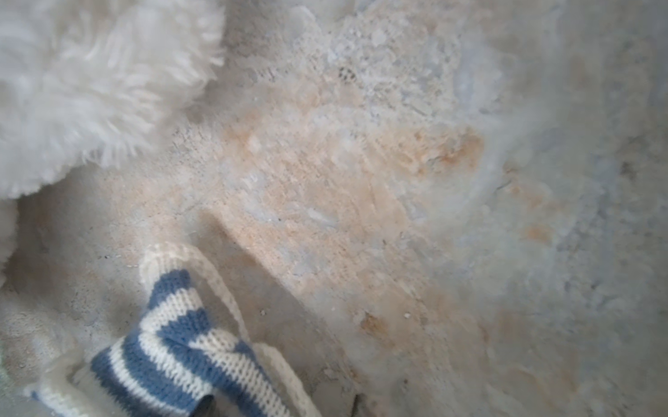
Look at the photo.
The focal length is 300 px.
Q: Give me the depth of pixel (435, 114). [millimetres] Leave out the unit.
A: 114
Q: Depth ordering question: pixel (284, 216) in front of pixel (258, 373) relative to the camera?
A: no
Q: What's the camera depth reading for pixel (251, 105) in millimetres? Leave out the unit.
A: 117
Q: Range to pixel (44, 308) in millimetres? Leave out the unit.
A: 118
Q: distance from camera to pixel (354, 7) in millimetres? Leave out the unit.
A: 117
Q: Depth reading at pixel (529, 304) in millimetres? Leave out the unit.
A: 110
